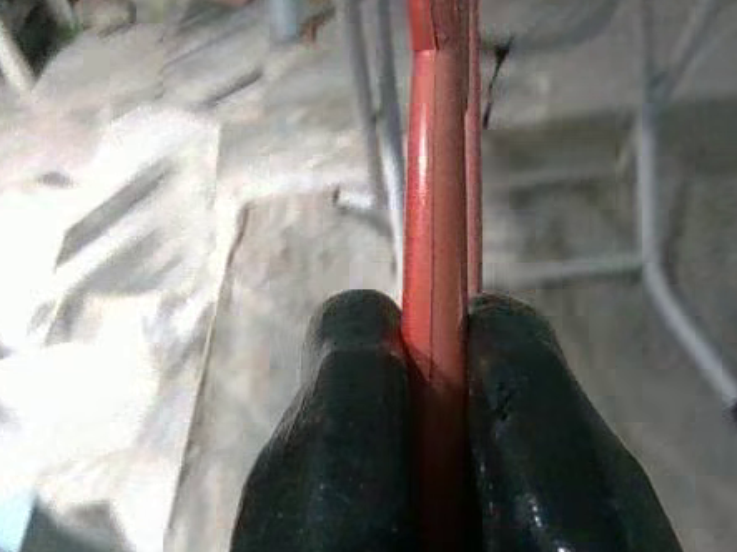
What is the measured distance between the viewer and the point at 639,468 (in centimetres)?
6.3

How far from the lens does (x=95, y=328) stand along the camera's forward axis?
1107 mm

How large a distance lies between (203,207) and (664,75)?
0.846 meters

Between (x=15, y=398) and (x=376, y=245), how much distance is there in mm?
616

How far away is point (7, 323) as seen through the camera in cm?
113.7

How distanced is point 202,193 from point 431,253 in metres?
1.305

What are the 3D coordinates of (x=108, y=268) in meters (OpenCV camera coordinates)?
(-0.460, -0.013, 1.208)

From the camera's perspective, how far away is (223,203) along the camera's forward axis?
1309 millimetres

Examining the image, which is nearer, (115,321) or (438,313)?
(438,313)

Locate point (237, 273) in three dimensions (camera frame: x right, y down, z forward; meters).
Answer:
(-0.224, -0.003, 1.165)

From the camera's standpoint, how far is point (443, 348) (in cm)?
8.0

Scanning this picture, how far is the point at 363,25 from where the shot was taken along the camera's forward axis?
2.893ft

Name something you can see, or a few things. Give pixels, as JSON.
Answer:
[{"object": "red hanger", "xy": [438, 142]}]

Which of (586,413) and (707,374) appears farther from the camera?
(707,374)

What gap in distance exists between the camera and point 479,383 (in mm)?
73

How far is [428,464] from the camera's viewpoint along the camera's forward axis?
2.91 inches

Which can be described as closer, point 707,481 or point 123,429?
point 707,481

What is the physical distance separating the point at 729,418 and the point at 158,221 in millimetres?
1011
